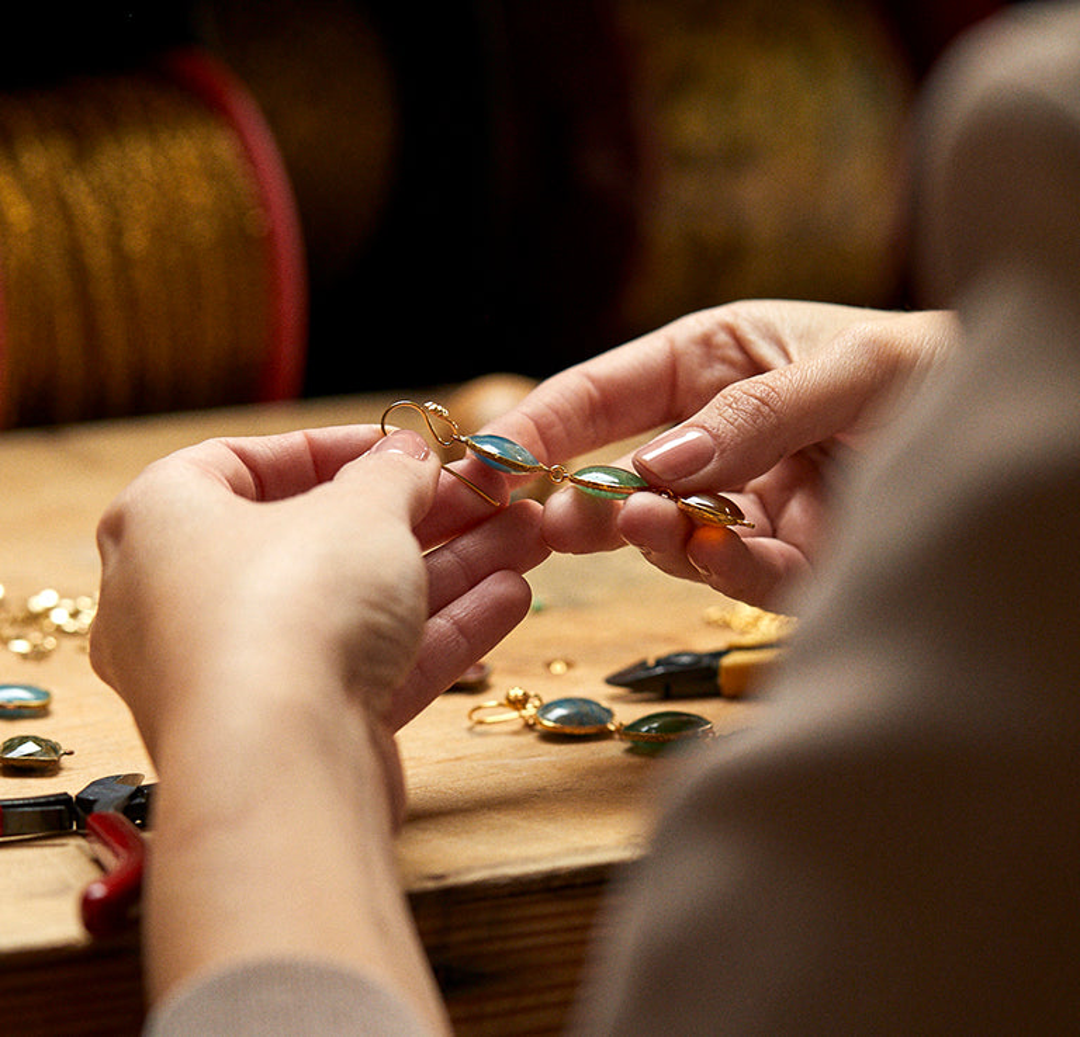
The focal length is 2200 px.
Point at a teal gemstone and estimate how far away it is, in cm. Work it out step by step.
Location: (664, 731)
Edge pixels: (620, 737), (710, 722)
Size in pixels = √((710 − 620)² + (737 − 722)²) = 91 px
Physical size ≈ 2.3 cm
Distance from the camera = focal length × physical size / size in pixels = 2200 × 2.3 / 91 = 55.6 cm
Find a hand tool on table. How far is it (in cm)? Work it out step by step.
Location: (699, 672)
Edge pixels: (606, 682), (775, 661)
Size in pixels = √((775 − 606)² + (682 − 661)²) = 170 px
Physical size ≈ 4.7 cm
Distance from the camera = focal length × physical size / size in pixels = 2200 × 4.7 / 170 = 60.8 cm
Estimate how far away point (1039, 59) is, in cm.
35.1
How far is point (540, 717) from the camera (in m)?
0.57
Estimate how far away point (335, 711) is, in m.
0.43
